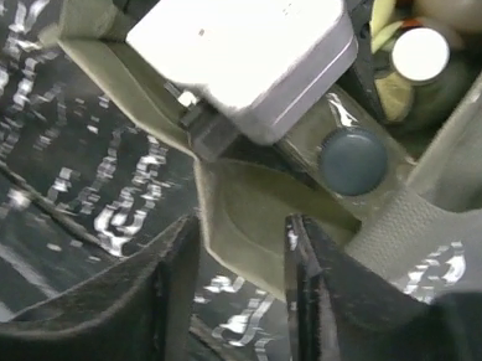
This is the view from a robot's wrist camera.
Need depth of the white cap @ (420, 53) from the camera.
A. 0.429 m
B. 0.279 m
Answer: B
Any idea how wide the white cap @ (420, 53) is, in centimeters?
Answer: 3.2 cm.
